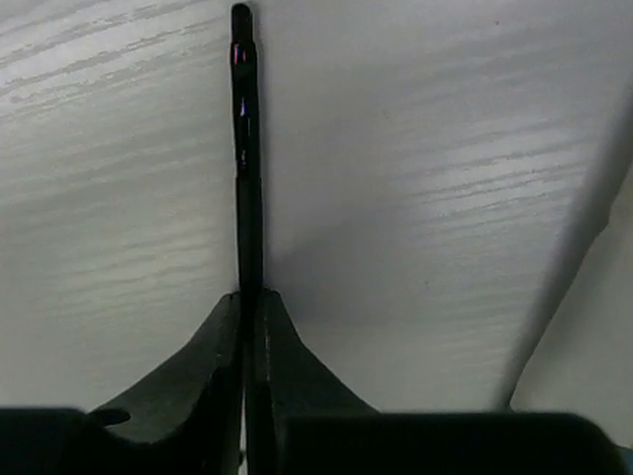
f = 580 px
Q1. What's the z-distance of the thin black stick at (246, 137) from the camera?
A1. Roughly 5.1 inches

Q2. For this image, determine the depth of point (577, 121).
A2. Roughly 5.1 inches

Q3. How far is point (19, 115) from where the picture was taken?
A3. Roughly 5.3 inches

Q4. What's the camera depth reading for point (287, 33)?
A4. Roughly 4.9 inches

